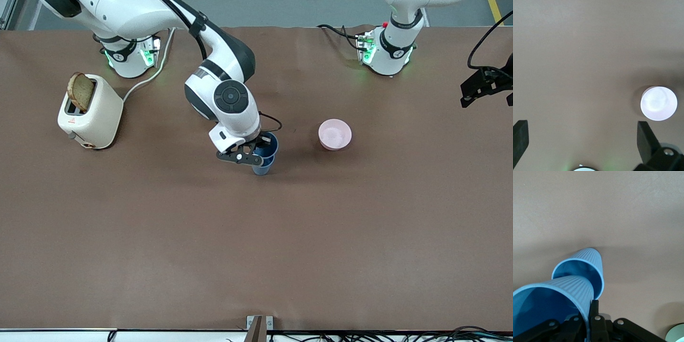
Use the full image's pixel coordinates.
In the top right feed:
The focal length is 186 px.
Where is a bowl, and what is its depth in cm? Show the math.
Position in the image: (658, 102)
Edge pixels: (640, 103), (677, 103)
Apparent span = 677 - 640 = 37 px
Real span ≈ 12.0 cm
Distance from the camera = focal length × real span / apparent span = 186 × 12.0 / 37 = 60.3 cm
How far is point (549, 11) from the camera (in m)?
0.61
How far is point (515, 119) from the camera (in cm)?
68.0
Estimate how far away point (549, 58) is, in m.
0.63
